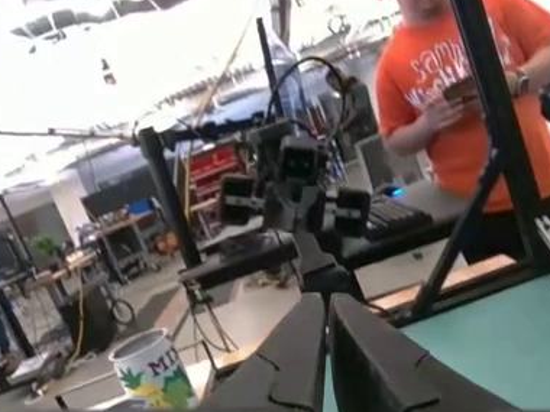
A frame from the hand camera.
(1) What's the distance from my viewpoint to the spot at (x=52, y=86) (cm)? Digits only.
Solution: 470.2
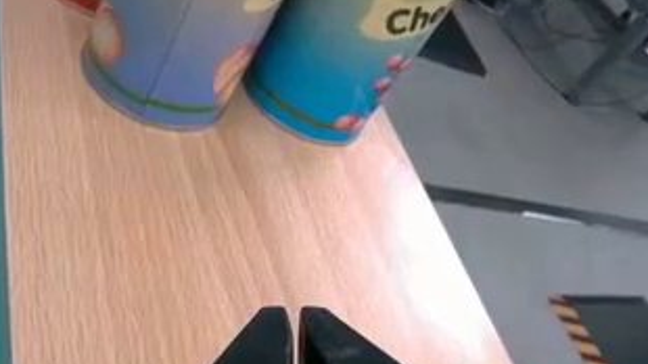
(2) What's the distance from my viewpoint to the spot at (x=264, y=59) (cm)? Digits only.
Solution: 30.9
